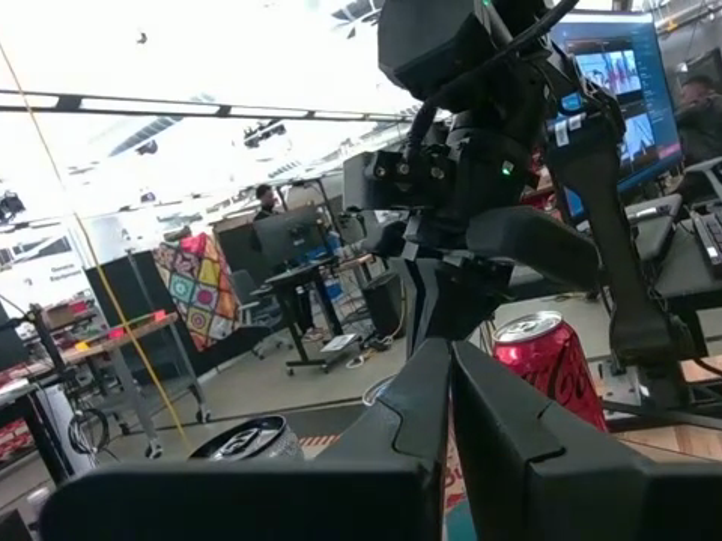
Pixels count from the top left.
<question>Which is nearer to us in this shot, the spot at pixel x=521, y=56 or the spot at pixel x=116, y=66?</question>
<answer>The spot at pixel x=521, y=56.</answer>
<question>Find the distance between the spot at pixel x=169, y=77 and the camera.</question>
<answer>Around 3.73 meters.</answer>
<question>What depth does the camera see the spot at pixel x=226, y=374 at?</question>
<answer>Around 5.29 meters.</answer>
